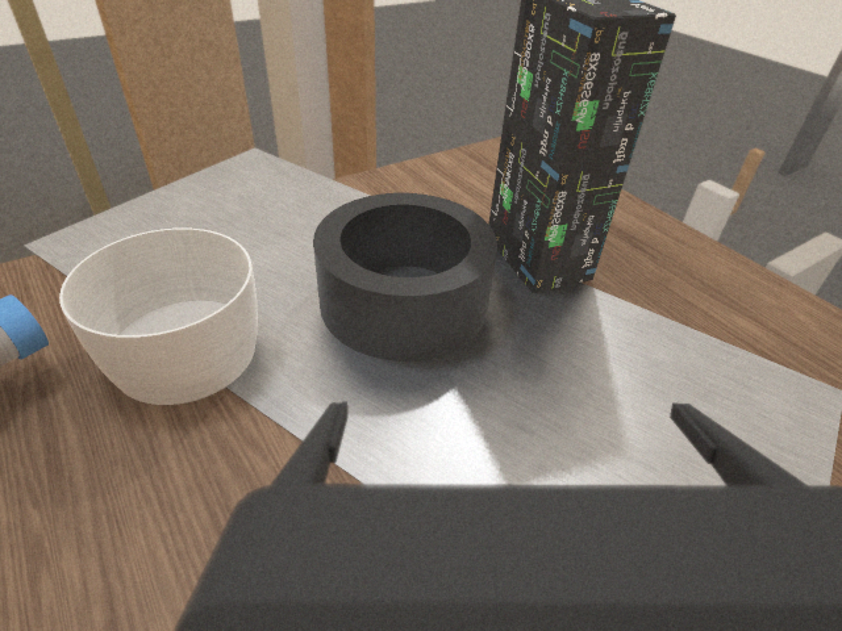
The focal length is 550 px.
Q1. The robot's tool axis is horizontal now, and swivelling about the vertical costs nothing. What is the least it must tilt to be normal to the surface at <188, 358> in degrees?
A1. 4

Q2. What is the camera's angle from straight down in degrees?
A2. 49

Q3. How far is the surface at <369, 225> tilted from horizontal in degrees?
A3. 90

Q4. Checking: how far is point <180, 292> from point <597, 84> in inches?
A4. 10.2

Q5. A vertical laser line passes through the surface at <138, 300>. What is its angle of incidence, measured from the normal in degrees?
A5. 80

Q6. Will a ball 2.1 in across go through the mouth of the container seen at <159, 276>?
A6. yep

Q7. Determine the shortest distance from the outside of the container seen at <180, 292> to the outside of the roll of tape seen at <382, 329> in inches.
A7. 1.4

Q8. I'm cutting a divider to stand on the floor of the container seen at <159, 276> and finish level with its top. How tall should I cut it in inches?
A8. 1.9

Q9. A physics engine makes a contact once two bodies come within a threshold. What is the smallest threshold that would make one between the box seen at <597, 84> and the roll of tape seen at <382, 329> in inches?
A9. 1.2

